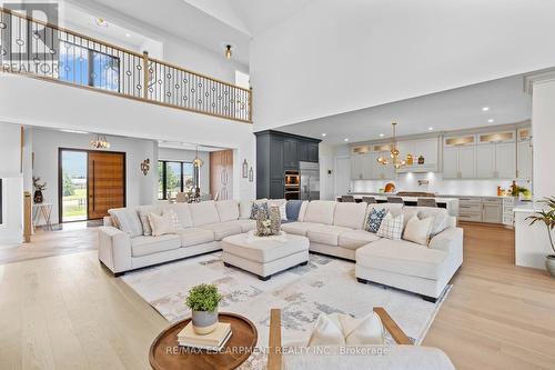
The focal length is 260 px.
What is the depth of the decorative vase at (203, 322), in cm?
139.6
